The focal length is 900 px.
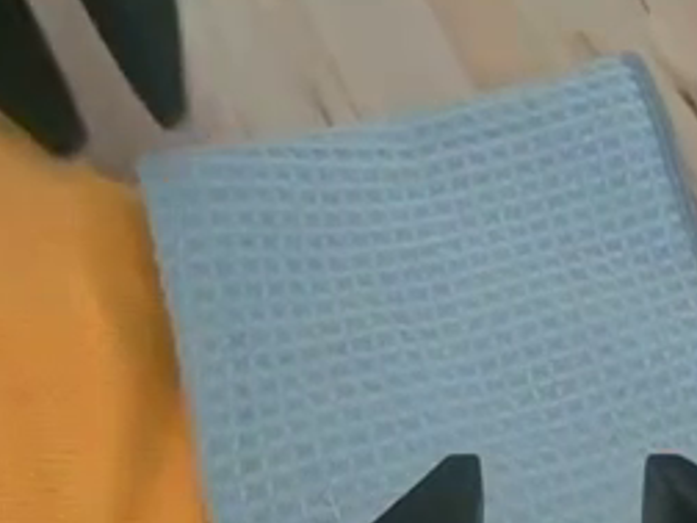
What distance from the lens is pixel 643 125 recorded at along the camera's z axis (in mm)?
305

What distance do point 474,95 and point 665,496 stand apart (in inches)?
9.57

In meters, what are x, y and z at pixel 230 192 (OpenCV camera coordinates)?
(-0.033, -0.019, 0.270)

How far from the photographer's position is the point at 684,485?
0.088 m

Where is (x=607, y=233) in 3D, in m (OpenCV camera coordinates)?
(0.089, -0.010, 0.301)

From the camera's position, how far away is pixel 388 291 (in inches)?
11.18

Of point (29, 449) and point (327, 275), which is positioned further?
point (327, 275)

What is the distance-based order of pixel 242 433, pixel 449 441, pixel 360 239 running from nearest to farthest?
pixel 242 433
pixel 449 441
pixel 360 239

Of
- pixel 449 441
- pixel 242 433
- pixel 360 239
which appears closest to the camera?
pixel 242 433

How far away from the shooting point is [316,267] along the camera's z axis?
279 mm

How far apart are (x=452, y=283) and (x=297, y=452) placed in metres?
0.080

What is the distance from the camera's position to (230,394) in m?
0.245

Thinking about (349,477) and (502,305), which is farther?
(502,305)

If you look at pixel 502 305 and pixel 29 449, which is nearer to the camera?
pixel 29 449

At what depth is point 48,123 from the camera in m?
0.250

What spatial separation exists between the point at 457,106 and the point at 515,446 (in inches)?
4.72

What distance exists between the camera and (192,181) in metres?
0.264

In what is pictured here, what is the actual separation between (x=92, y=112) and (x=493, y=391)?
0.154 m

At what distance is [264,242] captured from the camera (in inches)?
10.67

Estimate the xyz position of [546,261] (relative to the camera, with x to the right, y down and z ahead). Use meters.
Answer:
(0.066, 0.000, 0.295)

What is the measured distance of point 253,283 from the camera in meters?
0.264

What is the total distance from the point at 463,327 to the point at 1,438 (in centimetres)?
13.4

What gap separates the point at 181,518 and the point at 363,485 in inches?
1.95
